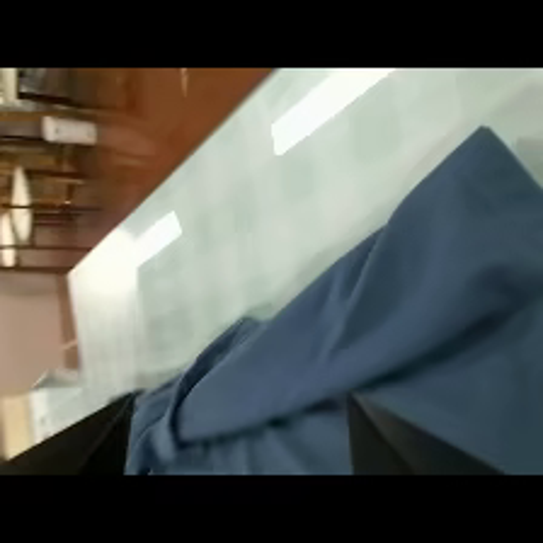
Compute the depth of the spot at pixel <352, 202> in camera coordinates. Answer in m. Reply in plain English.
Approximately 0.363 m.
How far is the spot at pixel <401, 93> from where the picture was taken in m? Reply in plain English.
Roughly 0.320 m.
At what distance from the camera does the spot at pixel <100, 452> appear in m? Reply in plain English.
0.158 m, roughly.
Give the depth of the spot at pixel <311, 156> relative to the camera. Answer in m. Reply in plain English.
Somewhere near 0.396 m.
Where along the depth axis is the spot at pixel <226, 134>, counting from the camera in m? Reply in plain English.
I'd say 0.500 m.
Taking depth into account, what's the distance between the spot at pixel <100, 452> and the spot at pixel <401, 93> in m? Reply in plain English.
Best guess: 0.266 m.
